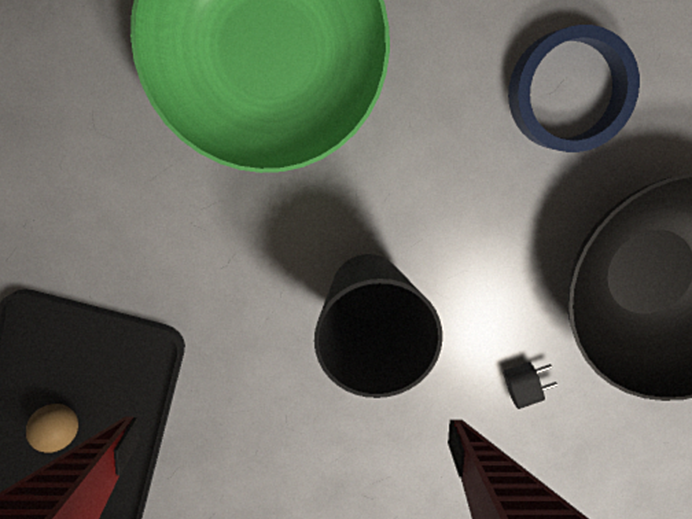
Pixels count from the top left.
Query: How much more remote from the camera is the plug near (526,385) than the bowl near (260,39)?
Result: Approximately 2.8 inches.
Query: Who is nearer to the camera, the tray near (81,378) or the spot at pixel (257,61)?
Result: The spot at pixel (257,61).
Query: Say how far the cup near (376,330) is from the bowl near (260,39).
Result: Approximately 9.9 inches.
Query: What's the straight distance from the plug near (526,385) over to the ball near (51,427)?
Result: Approximately 16.0 inches.
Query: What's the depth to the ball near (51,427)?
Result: Approximately 18.4 inches.
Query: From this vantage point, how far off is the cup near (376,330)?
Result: Approximately 18.5 inches.
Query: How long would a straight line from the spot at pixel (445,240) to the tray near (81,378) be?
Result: Approximately 13.5 inches.
